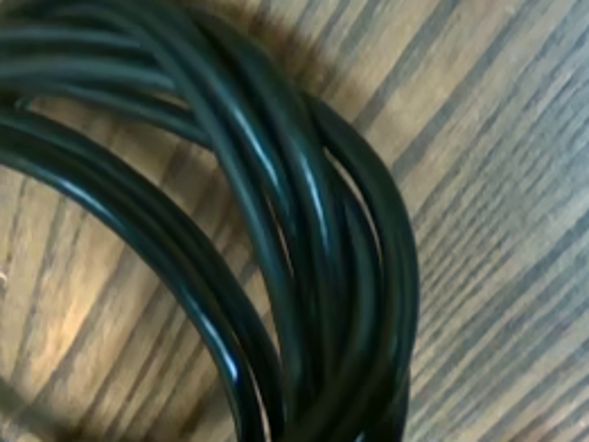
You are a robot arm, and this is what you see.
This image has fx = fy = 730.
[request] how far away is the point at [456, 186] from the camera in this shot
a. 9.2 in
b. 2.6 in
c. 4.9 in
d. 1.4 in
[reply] c. 4.9 in
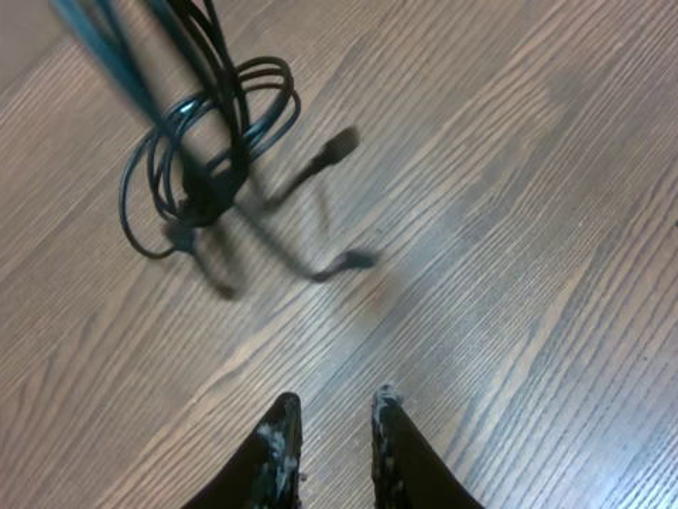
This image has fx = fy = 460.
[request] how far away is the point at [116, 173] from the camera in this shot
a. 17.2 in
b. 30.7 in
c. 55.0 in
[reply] a. 17.2 in
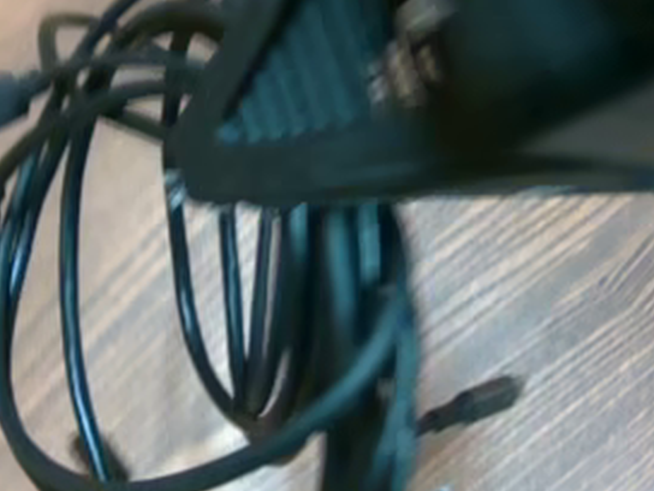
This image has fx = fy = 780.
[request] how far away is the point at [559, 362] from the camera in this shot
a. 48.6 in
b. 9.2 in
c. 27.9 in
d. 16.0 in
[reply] d. 16.0 in
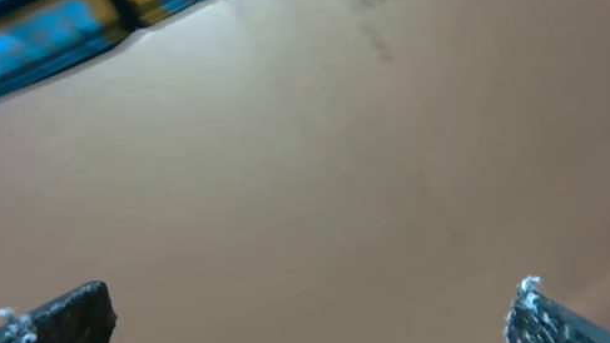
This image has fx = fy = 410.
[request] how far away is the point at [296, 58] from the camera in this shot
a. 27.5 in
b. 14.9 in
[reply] a. 27.5 in
